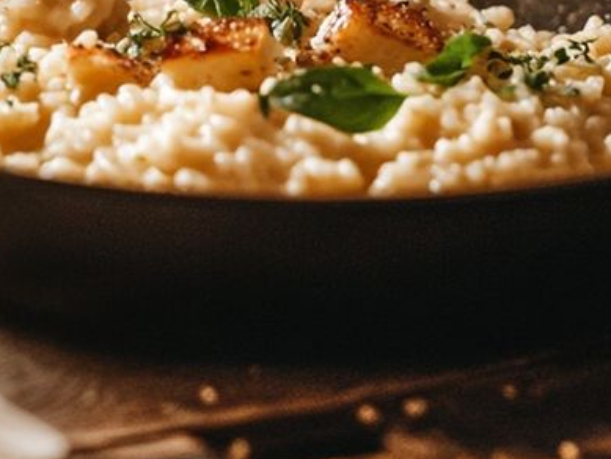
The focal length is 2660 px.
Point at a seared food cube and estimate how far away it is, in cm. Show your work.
Location: (377, 33)
Edge pixels: (318, 29), (442, 38)
Size in the image = √((442 - 318)² + (38 - 29)²) = 124 px
Actual size ≈ 3.4 cm
Distance = focal length · actual size / size in the image = 2660 · 3.4 / 124 = 72.9 cm
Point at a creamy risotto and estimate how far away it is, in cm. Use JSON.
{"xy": [280, 84], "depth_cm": 66.9}
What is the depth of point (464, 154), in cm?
65.8
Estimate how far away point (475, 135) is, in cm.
66.1
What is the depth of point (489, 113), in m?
0.666
